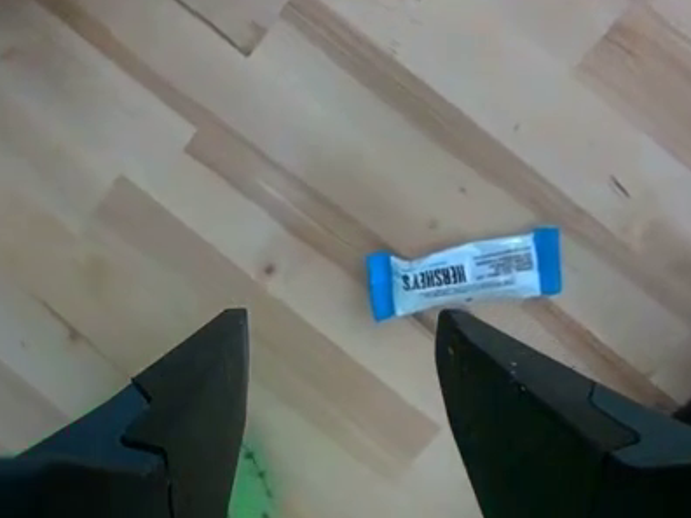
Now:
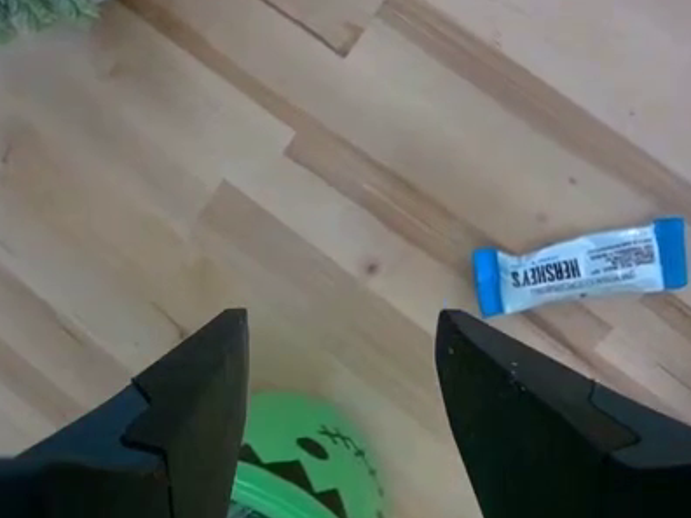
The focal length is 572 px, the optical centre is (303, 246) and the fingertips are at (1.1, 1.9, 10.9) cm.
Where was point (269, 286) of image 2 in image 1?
[166, 286]
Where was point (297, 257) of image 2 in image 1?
[195, 256]
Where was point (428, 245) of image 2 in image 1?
[325, 247]
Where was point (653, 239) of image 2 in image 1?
[532, 247]
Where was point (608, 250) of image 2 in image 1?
[491, 257]
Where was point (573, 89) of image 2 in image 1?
[464, 102]
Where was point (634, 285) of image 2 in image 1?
[514, 290]
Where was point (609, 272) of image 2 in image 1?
[492, 278]
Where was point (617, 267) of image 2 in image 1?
[499, 273]
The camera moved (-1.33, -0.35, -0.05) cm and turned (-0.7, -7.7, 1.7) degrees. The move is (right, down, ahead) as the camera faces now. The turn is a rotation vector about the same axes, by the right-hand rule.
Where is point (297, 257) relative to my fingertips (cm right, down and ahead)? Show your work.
In image 1: (195, 256)
Lens distortion: small
With the camera's turn undone = (195, 256) rotated by (0.7, 7.7, -1.7) degrees = (273, 251)
Parallax in x = 273 - 297 = -24 px
Pixels from centre = 273 - 303 = -30 px
Depth = (focal length * move right - pixels from centre * move ahead) / parallax = (572 * (-1.33) - (-30) * (-0.05)) / (-24) = (-760.76 - 1.5) / (-24) = -762.26 / (-24) = 31.8 cm
Right of the camera = (x - centre x) * depth / focal length = (297 - 303) * 31.8 / 572 = -0.3 cm
Down from the camera = (y - centre y) * depth / focal length = (257 - 246) * 31.8 / 572 = 0.6 cm
From the fingertips = (right, down, depth) - fingertips = (-0.3, 0.6, 31.8) - (1.1, 1.9, 10.9) = (-1.4, -1.3, 20.9) cm
Between the fingers? no
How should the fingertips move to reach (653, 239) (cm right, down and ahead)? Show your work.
In image 1: (532, 247)
Lens distortion: small, but the shift is too small to rely on once the turn is undone
Depth ~ 25.5 cm
Right of the camera ~ 15.8 cm
Down from the camera ~ -0.3 cm
From the fingertips = (right, down, depth) - fingertips = (15.8, -0.3, 25.5) - (1.1, 1.9, 10.9) = (14.7, -2.2, 14.6) cm
Between the fingers? no
